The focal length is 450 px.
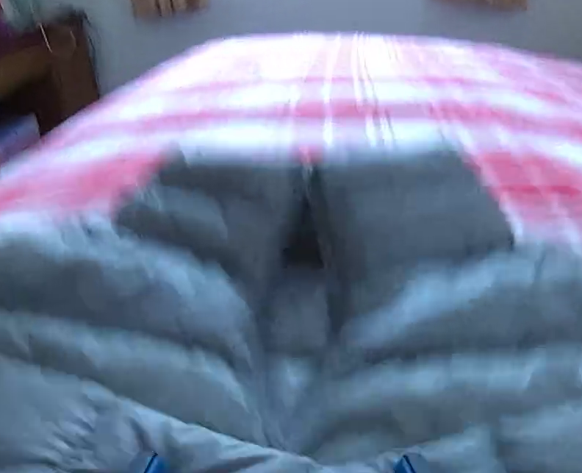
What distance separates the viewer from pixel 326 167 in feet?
0.712

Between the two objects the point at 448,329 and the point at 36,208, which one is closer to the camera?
the point at 448,329

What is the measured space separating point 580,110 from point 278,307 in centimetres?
58.0

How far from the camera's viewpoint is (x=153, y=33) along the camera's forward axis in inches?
74.82

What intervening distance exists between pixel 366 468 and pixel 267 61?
2.594ft

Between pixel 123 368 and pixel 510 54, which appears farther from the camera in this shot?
pixel 510 54

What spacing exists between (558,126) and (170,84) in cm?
58.4

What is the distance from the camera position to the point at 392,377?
0.141 metres

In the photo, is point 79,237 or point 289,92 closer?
point 79,237

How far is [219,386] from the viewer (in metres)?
0.145

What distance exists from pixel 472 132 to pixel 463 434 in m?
0.352

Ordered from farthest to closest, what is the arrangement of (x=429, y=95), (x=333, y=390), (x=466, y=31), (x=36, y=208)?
(x=466, y=31)
(x=429, y=95)
(x=36, y=208)
(x=333, y=390)

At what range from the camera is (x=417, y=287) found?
0.175m

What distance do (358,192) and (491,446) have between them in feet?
0.419

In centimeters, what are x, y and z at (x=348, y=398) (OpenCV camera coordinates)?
(1.9, 5.2, 13.9)

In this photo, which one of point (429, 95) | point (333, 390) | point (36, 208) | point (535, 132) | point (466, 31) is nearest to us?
point (333, 390)

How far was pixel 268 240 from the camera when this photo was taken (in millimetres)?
203

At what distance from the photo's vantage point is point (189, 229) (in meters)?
0.209

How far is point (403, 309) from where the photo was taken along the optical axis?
0.545ft

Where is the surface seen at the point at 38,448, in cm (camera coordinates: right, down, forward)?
(-8.2, 6.3, 11.6)

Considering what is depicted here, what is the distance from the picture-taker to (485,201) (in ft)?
0.723

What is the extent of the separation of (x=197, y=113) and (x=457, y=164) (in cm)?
35.7

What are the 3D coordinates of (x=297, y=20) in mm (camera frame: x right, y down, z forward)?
(37, -948, 1806)
